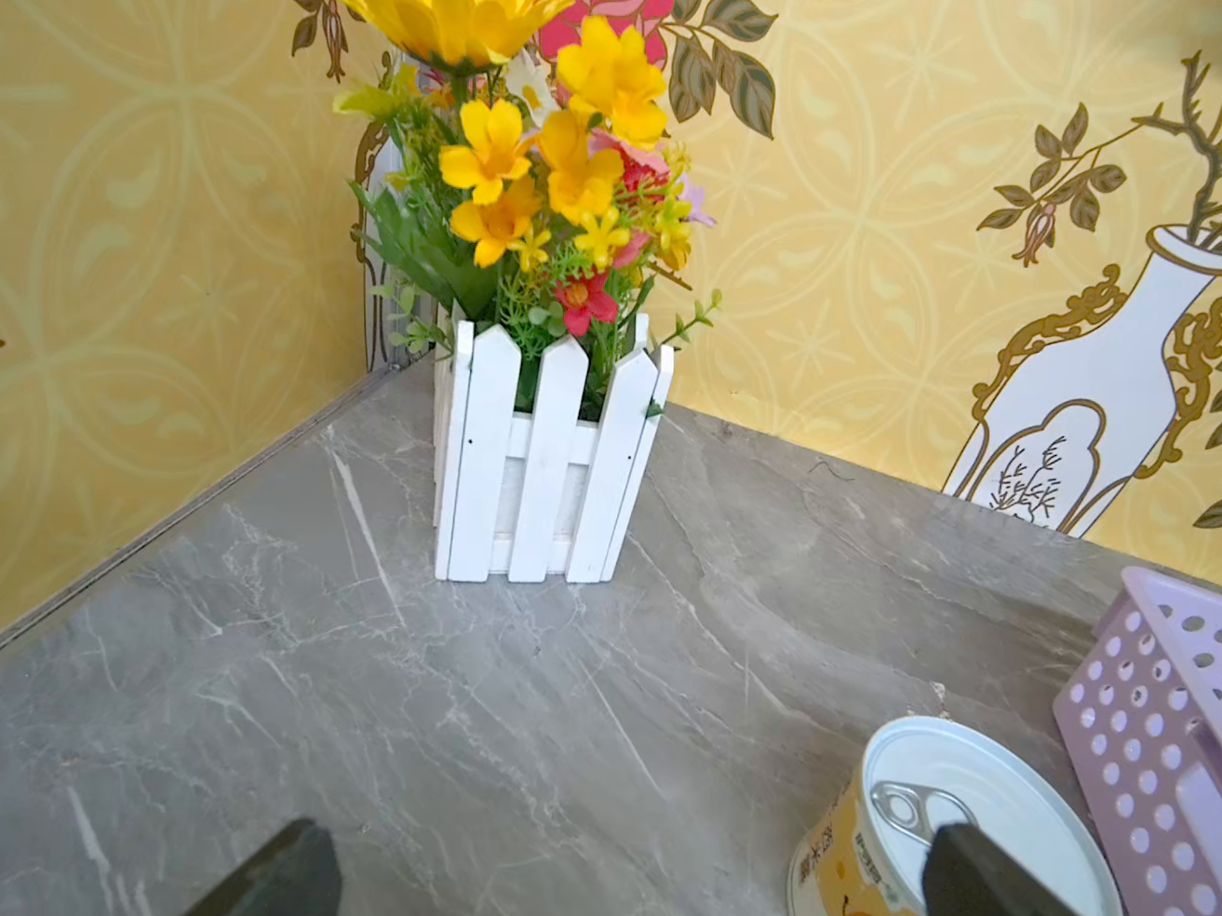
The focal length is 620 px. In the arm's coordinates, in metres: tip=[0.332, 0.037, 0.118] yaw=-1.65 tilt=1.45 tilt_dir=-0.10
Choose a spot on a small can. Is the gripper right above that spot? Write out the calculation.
Small can: pixel (929, 778)
Going straight down, the gripper lands: below the picture
Offset right in the picture ≈ 0.114 m
Offset up in the picture ≈ 0.068 m
Picture right, in the arm's axes = (cos(yaw), sin(yaw)) = (cos(-1.65), sin(-1.65)) = (-0.079, -0.997)
Picture up, in the arm's axes = (-sin(yaw), cos(yaw)) = (0.997, -0.079)
Move = offset right · picture right + offset up · picture up = 0.114 · (-0.079, -0.997) + 0.068 · (0.997, -0.079) = (0.059, -0.119) m
New position = tip + move = (0.332, 0.037) + (0.059, -0.119) = (0.391, -0.082) m
Length of the move = √(0.059² + (-0.119)²) = 0.133 m
Lined up (within 0.02 m)? 0.133 ≥ 0.02, so no
